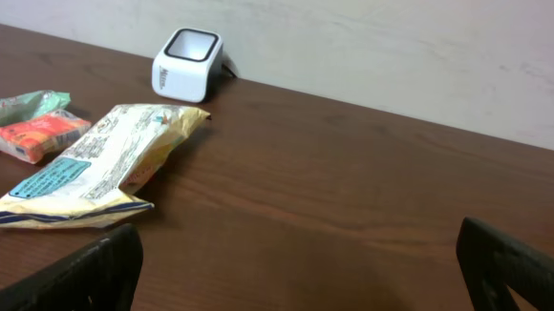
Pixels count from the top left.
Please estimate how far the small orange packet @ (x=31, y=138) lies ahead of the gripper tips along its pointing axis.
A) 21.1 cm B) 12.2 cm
A) 21.1 cm
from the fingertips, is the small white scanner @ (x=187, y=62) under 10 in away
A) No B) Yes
A) No
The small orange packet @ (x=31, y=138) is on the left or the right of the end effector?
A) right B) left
B) left
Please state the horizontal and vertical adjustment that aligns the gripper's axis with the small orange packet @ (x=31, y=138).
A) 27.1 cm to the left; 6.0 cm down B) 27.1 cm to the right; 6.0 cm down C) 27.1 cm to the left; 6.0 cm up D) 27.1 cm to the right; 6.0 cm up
A) 27.1 cm to the left; 6.0 cm down
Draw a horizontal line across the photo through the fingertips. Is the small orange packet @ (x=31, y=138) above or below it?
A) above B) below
A) above
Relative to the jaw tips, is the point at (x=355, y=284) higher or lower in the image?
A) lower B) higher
A) lower
